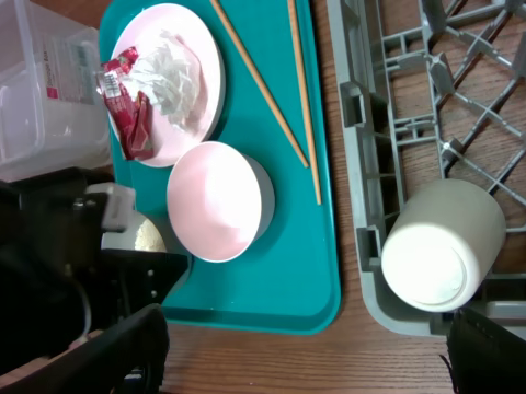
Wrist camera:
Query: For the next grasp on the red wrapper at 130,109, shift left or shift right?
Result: left
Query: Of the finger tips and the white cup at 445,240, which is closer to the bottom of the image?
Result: the finger tips
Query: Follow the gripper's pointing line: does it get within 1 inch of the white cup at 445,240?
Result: no
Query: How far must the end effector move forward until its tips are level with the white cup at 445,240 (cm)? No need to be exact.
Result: roughly 10 centimeters
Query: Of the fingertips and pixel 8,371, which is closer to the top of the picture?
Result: the fingertips
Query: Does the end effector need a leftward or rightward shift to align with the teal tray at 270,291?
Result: left
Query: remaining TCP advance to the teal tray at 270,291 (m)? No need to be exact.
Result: roughly 0.23 meters
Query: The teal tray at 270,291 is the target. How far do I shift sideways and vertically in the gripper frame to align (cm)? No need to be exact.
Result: left by 4 centimeters, then down by 18 centimeters
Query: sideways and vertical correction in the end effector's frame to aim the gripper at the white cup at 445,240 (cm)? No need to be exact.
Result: right by 8 centimeters, then down by 3 centimeters
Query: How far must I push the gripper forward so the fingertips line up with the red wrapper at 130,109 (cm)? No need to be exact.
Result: roughly 36 centimeters
